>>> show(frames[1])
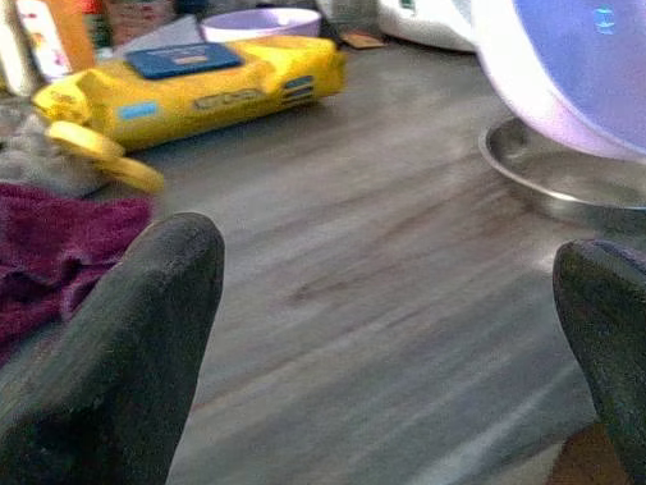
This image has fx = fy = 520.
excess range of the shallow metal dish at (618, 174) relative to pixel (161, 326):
27 cm.
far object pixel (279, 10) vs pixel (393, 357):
Pixel (279, 10).
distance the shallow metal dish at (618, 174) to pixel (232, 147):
30 cm.
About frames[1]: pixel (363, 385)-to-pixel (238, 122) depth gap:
24 cm.
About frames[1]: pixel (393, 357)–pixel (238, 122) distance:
30 cm.
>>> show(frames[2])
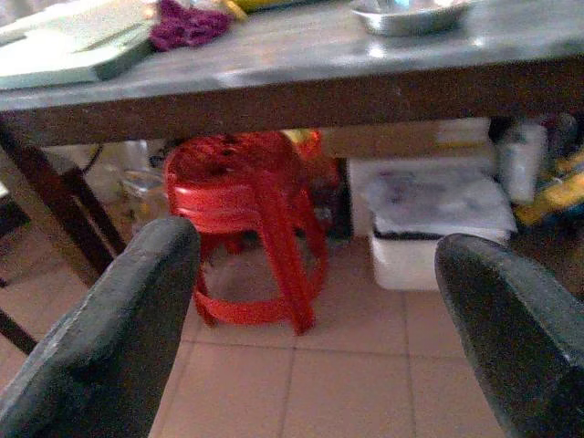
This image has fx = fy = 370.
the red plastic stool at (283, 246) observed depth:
77 cm.
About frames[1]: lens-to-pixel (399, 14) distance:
69 cm.
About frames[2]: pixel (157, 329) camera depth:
7 cm.
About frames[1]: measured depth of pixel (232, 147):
44 cm.
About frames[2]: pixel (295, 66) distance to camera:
39 cm.
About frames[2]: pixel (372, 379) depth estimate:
88 cm.
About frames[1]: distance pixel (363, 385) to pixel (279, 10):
58 cm.
